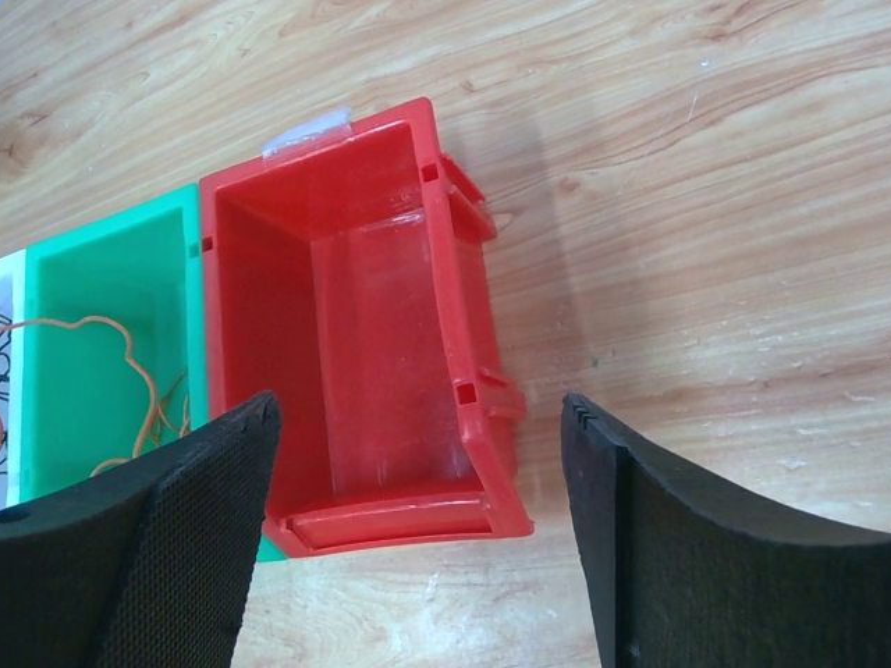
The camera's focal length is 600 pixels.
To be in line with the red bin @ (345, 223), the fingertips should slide 4.9 centimetres to the left.
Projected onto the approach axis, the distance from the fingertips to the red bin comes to 17.6 centimetres.
